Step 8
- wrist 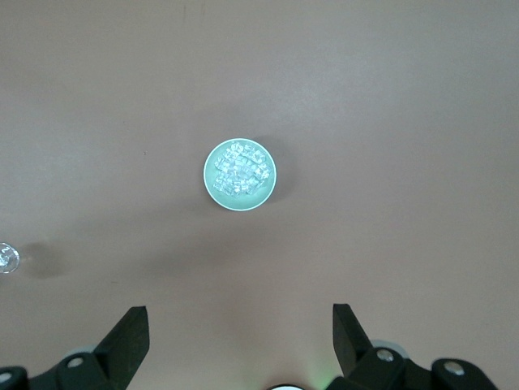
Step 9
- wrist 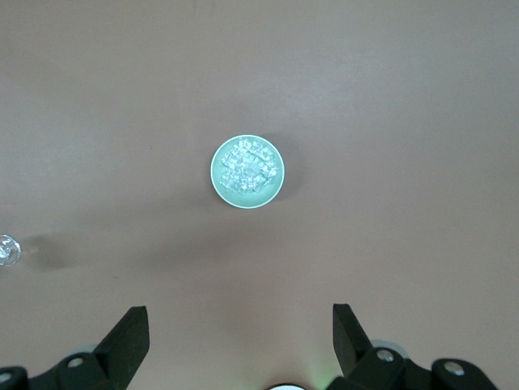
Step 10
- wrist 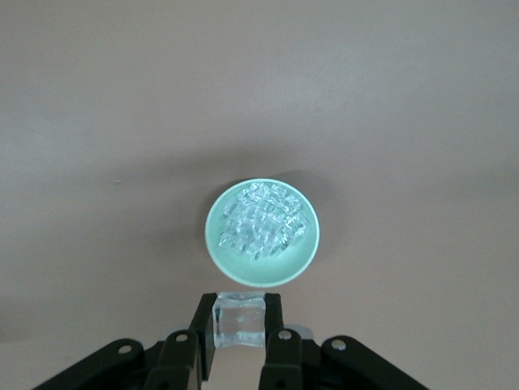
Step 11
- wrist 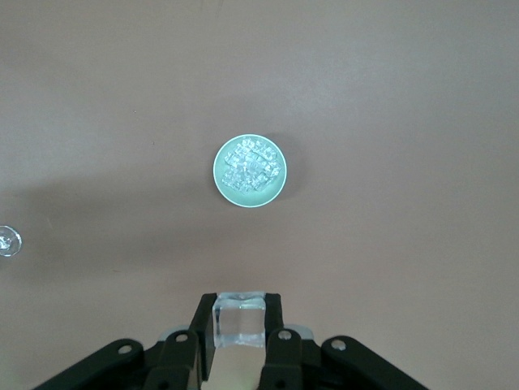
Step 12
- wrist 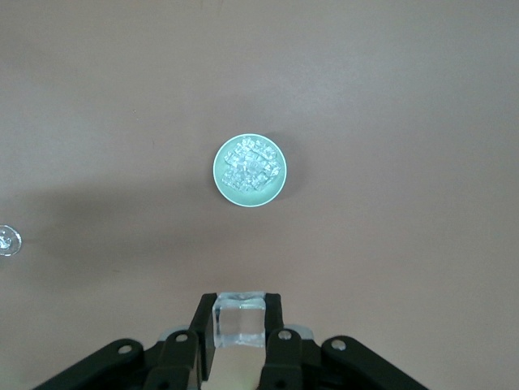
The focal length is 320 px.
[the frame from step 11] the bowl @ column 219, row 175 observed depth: 587 millimetres
